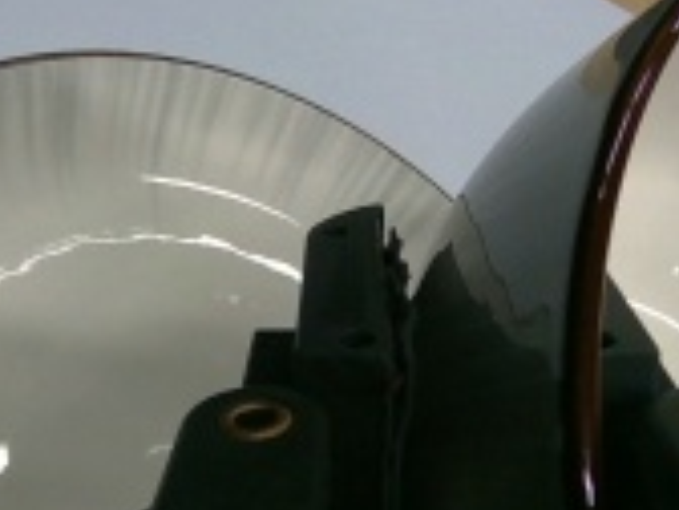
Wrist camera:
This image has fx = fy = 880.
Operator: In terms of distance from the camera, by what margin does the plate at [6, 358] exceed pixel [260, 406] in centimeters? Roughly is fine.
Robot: 8 cm.
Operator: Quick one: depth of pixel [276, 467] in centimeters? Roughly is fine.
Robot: 7 cm.
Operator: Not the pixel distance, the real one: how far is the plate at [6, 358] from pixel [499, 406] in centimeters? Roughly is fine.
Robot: 11 cm.
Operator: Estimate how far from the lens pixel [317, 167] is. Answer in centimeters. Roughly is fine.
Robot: 21 cm.
